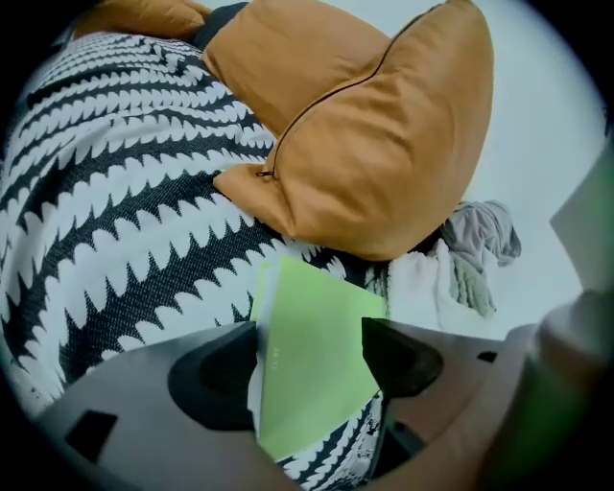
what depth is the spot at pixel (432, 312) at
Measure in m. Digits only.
0.186
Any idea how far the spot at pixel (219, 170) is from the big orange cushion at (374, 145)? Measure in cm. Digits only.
14.2
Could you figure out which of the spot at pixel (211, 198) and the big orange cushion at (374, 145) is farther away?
spot at pixel (211, 198)
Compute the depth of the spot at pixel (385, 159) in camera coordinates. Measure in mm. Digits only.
89
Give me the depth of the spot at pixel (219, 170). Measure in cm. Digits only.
12.3
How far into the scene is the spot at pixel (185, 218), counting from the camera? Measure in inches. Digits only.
3.6
